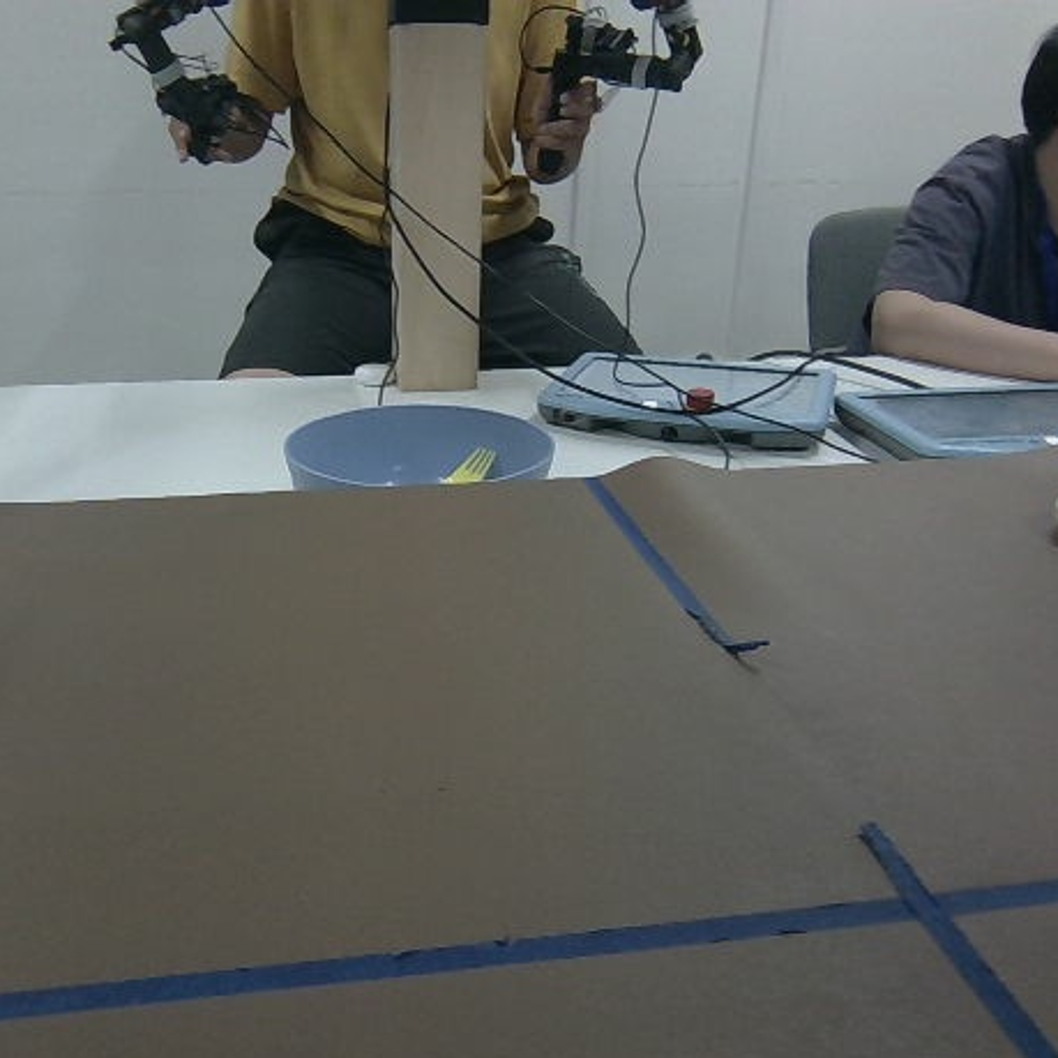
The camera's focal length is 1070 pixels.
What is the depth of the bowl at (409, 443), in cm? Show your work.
Real size ≈ 19.7 cm
Opposite edges: (284, 451), (551, 438)
Size in pixels = √((551 − 284)² + (451 − 438)²) = 267 px
Distance from the camera = focal length × real size ÷ size in pixels = 1070 × 19.7 ÷ 267 = 78.9 cm
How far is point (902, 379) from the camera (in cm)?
127.5
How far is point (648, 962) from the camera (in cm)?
31.7
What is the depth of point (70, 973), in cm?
31.2
